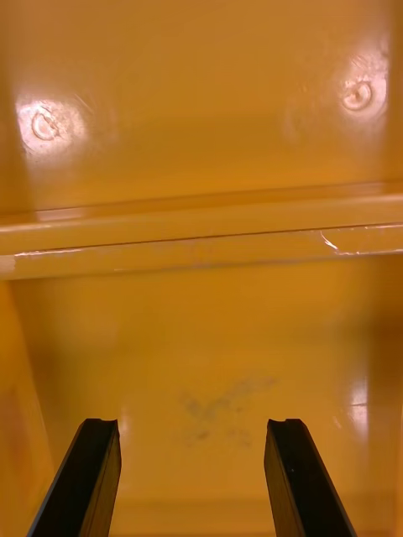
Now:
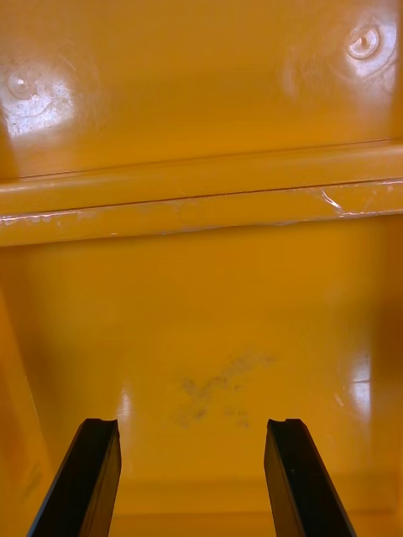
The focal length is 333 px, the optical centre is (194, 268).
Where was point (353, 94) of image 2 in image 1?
[348, 140]
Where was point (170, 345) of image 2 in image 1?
[177, 368]
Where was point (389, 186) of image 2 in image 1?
[382, 230]
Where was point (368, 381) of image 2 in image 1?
[364, 404]
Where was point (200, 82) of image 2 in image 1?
[209, 128]
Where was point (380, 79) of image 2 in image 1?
[372, 128]
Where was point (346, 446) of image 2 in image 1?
[344, 468]
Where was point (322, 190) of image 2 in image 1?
[321, 232]
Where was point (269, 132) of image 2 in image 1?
[271, 172]
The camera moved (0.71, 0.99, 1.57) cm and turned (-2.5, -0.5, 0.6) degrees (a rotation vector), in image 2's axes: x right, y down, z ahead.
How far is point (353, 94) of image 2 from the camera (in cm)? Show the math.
Same point in image 1: (348, 140)
Lens distortion: small
With the camera's turn undone = (348, 140) rotated by (2.5, 0.5, -0.6) degrees = (353, 121)
Shift in y = 121 − 94 = 27 px
Pixels from centre = 121 − 268 = -147 px
Depth = (focal length × move down − pixels from centre × move ahead) / shift = (333 × 0.99 − (-147) × 1.57) / 27 = (329.67 − (-230.79)) / 27 = 560.46 / 27 = 20.8 cm
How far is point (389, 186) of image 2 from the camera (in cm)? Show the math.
Same point in image 1: (382, 230)
Lens distortion: small
With the camera's turn undone = (382, 230) rotated by (2.5, 0.5, -0.6) degrees = (387, 213)
Shift in y = 213 − 186 = 27 px
Pixels from centre = 213 − 268 = -55 px
Depth = (focal length × move down − pixels from centre × move ahead) / shift = (333 × 0.99 − (-55) × 1.57) / 27 = (329.67 − (-86.35)) / 27 = 416.02 / 27 = 15.4 cm
